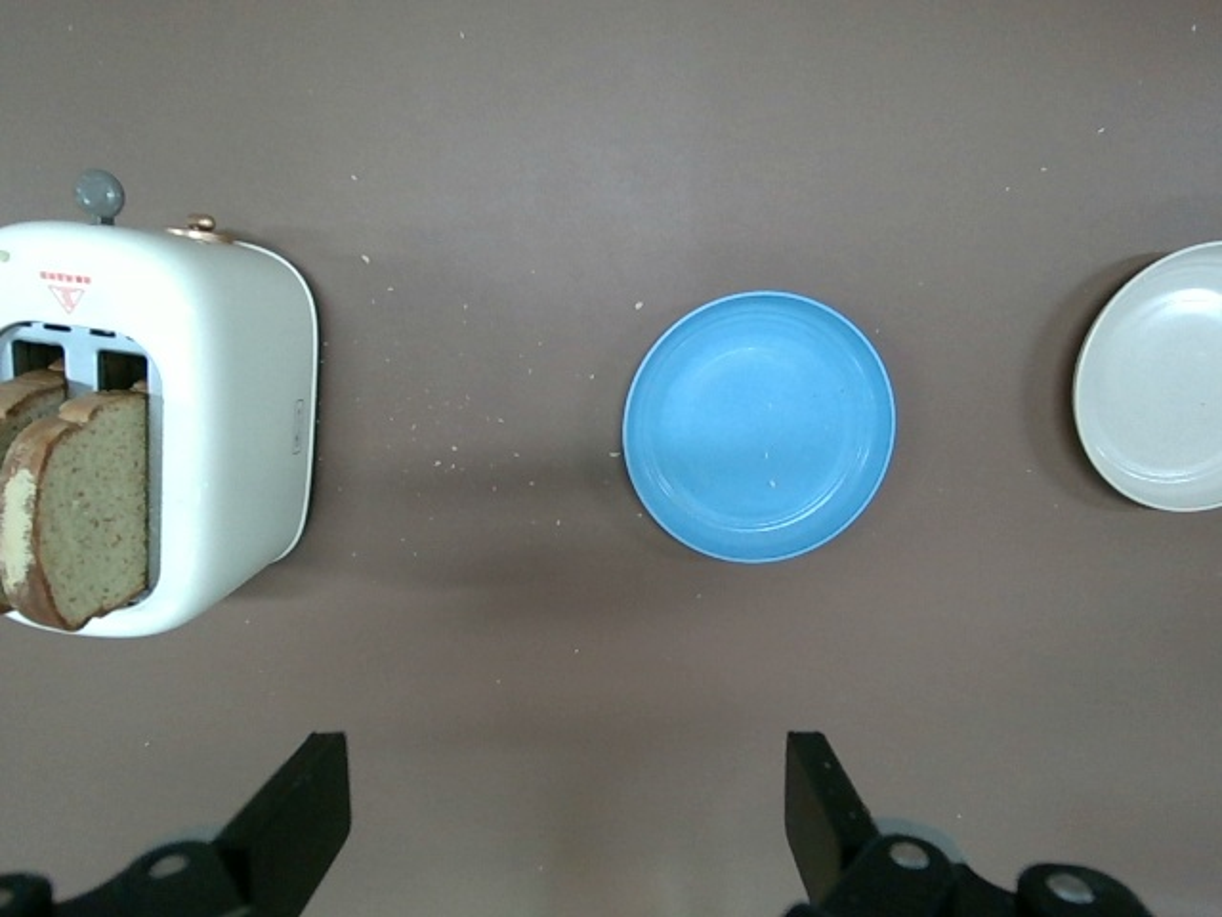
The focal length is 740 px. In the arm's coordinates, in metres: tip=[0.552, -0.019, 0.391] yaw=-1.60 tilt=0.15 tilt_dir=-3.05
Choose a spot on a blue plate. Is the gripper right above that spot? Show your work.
Blue plate: at (760, 402)
Where the gripper would land: (592, 423)
Error right in the picture ~ 0.126 m
Error up in the picture ~ 0.014 m
Picture right, in the arm's axes = (cos(yaw), sin(yaw)) = (cos(-1.60), sin(-1.60)) = (-0.029, -1.000)
Picture up, in the arm's axes = (-sin(yaw), cos(yaw)) = (1.000, -0.029)
Move = error right * picture right + error up * picture up = 0.126 * (-0.029, -1.000) + 0.014 * (1.000, -0.029) = (0.010, -0.126) m
Goal = tip + move = (0.552, -0.019) + (0.010, -0.126) = (0.562, -0.145) m
Length of the move = sqrt(0.010**2 + (-0.126)**2) = 0.126 m
Lined up (within 0.02 m)? 0.126 >= 0.02, so no
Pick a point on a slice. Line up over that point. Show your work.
Slice: at (73, 476)
Where the gripper would land: (592, 423)
Error right in the picture ~ -0.235 m
Error up in the picture ~ 0.021 m, ignoring height (the point only appears below the landing spot because of the viewpoint)
Picture right, in the arm's axes = (cos(yaw), sin(yaw)) = (cos(-1.60), sin(-1.60)) = (-0.029, -1.000)
Picture up, in the arm's axes = (-sin(yaw), cos(yaw)) = (1.000, -0.029)
Move = error right * picture right + error up * picture up = -0.235 * (-0.029, -1.000) + 0.021 * (1.000, -0.029) = (0.028, 0.234) m
Goal = tip + move = (0.552, -0.019) + (0.028, 0.234) = (0.580, 0.215) m
Length of the move = sqrt(0.028**2 + 0.234**2) = 0.236 m
Lined up before moving (within 0.02 m)? 0.236 >= 0.02, so no
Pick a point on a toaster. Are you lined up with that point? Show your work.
Toaster: at (193, 310)
Where the gripper would land: (592, 423)
Error right in the picture ~ -0.201 m
Error up in the picture ~ 0.093 m
Picture right, in the arm's axes = (cos(yaw), sin(yaw)) = (cos(-1.60), sin(-1.60)) = (-0.029, -1.000)
Picture up, in the arm's axes = (-sin(yaw), cos(yaw)) = (1.000, -0.029)
Move = error right * picture right + error up * picture up = -0.201 * (-0.029, -1.000) + 0.093 * (1.000, -0.029) = (0.099, 0.198) m
Goal = tip + move = (0.552, -0.019) + (0.099, 0.198) = (0.651, 0.179) m
Length of the move = sqrt(0.099**2 + 0.198**2) = 0.221 m
Lined up (within 0.02 m)? 0.221 >= 0.02, so no
